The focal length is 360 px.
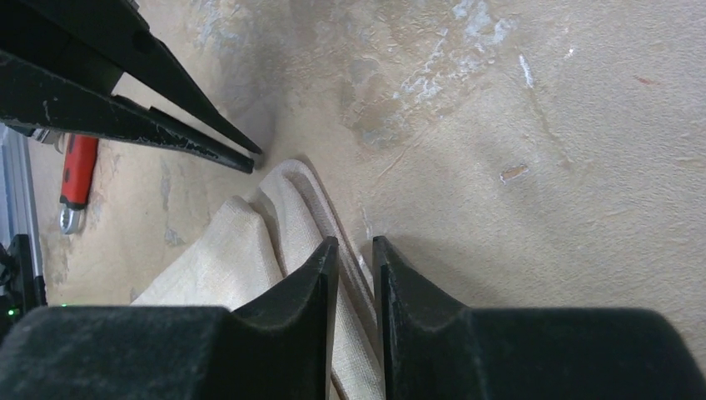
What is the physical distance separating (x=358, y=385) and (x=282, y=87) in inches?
6.00

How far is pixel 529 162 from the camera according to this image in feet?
0.404

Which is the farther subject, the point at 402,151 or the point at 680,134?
the point at 402,151

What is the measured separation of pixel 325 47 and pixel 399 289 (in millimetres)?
138

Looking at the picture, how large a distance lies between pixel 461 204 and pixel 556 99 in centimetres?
4.7

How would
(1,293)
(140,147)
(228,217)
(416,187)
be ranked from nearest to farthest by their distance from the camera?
(416,187)
(228,217)
(140,147)
(1,293)

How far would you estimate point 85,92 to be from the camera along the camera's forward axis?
12.5 centimetres

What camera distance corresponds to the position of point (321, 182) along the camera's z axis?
0.577ft

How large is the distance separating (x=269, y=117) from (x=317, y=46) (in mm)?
47

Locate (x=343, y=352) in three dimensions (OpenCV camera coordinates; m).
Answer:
(-0.007, 0.062, 0.154)

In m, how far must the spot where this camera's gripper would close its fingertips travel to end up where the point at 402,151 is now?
0.043

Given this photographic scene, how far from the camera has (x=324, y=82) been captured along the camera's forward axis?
17.9 cm

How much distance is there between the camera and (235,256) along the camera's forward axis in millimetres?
201

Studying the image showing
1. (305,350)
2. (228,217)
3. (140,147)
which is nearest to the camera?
(305,350)

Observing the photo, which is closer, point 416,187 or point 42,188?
point 416,187

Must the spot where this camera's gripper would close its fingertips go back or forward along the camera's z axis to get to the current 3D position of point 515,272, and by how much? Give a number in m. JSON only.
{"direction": "back", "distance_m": 0.027}

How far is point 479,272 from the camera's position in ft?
0.427

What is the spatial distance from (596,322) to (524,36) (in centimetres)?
12.3

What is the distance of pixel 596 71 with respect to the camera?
0.373 ft

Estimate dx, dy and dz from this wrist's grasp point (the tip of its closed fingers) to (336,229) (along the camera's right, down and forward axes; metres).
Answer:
(-0.009, -0.004, 0.018)

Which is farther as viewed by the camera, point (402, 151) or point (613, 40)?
point (402, 151)

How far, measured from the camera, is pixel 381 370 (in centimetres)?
14.7

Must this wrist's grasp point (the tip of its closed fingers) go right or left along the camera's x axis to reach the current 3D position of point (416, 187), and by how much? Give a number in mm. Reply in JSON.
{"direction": "right", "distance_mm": 25}

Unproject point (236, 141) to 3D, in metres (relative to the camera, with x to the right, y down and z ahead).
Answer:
(-0.062, -0.033, 0.181)

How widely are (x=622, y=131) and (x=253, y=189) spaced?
169 millimetres

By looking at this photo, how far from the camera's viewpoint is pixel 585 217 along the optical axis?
11.3 centimetres

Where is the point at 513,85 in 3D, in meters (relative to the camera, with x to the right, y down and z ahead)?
(0.055, -0.043, 0.128)
